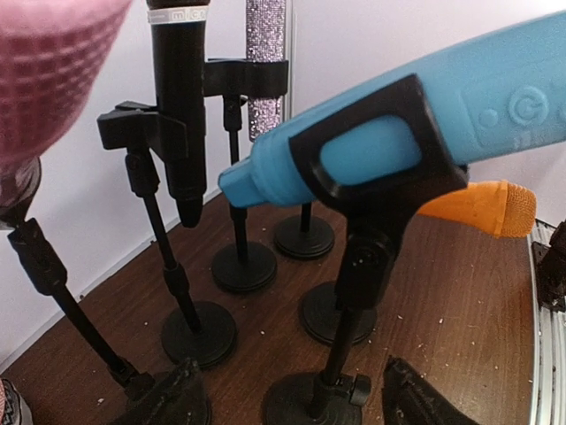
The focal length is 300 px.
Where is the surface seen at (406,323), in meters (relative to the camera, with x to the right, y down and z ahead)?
(0.173, 0.152, 0.406)

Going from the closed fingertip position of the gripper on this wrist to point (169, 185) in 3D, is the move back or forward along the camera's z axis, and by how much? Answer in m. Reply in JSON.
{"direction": "forward", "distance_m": 0.120}

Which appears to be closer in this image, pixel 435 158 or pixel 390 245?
pixel 435 158

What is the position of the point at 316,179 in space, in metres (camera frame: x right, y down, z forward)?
(0.008, -0.013, 0.090)

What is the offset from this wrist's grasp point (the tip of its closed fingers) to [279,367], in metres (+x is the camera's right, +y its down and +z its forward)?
(-0.015, 0.137, 0.263)

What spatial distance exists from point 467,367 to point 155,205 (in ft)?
1.450

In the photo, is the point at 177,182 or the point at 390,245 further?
the point at 177,182

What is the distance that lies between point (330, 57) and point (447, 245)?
54.7cm

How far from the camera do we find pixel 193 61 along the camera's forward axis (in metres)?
0.158

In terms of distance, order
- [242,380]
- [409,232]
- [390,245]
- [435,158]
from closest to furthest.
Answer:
[435,158] < [390,245] < [242,380] < [409,232]

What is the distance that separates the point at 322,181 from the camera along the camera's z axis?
0.296 ft

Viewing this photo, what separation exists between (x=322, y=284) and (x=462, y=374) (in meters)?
0.252

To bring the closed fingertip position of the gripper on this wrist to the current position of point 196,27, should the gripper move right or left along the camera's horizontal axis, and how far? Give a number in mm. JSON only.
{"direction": "left", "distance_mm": 57}

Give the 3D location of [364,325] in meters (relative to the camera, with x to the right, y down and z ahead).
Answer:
(0.104, 0.146, 0.393)

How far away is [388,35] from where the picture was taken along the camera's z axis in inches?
23.29

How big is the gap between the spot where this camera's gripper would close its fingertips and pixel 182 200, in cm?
16.7

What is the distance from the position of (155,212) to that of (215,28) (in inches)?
18.88

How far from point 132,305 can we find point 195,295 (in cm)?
11.0

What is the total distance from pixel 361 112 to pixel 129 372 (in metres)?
0.249

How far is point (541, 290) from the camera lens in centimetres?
42.5

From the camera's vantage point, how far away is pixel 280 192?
103mm

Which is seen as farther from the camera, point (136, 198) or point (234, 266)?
point (136, 198)

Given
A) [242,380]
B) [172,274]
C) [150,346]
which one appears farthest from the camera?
[150,346]

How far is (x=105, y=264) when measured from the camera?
1.595 feet

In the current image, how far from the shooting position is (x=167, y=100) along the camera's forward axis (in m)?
0.166

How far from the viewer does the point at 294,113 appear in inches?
33.58

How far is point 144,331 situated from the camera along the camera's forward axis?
38.6cm
